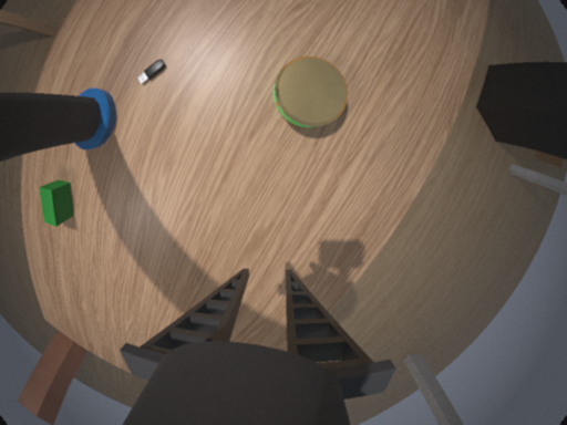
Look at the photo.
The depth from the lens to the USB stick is 19.7 centimetres.
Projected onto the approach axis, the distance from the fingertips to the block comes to 6.0 centimetres.
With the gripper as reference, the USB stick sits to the left.
